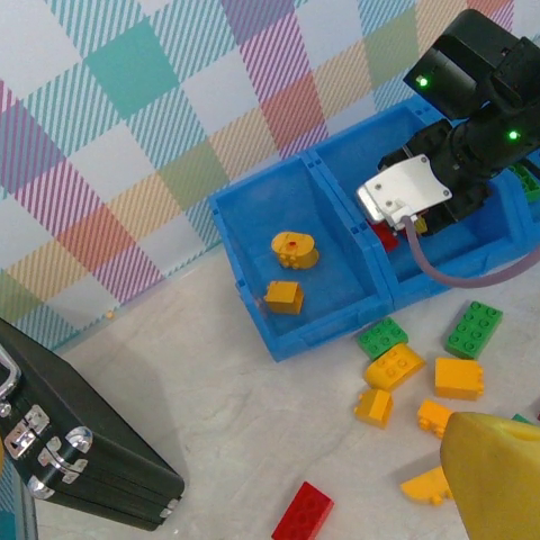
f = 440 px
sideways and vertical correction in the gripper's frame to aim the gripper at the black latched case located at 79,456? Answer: 11.2 cm left, 22.0 cm down
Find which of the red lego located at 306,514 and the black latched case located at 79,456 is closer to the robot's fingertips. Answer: black latched case
